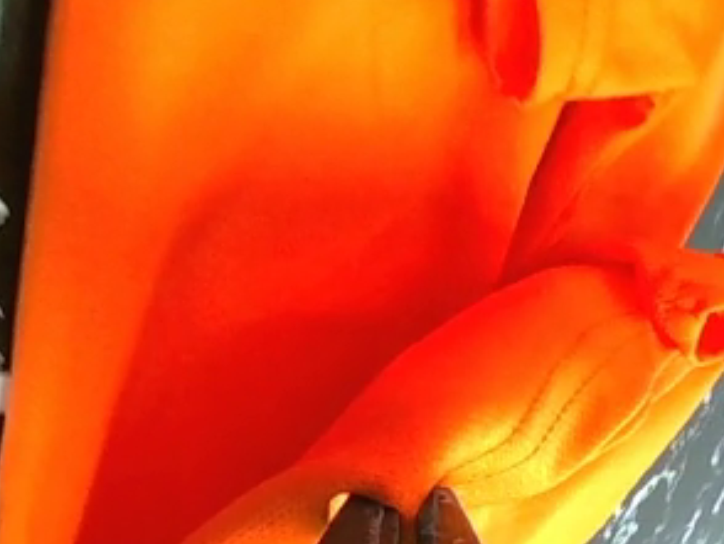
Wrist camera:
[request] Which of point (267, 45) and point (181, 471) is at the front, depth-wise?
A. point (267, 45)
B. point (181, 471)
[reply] A
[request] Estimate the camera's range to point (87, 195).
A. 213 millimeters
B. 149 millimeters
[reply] B
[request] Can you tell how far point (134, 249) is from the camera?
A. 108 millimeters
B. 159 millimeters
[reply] B
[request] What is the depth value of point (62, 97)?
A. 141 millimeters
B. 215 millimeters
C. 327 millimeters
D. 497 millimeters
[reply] A
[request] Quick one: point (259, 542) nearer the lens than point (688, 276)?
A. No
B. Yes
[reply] B
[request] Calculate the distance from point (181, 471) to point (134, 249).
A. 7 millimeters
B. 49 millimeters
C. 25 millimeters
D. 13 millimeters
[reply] B
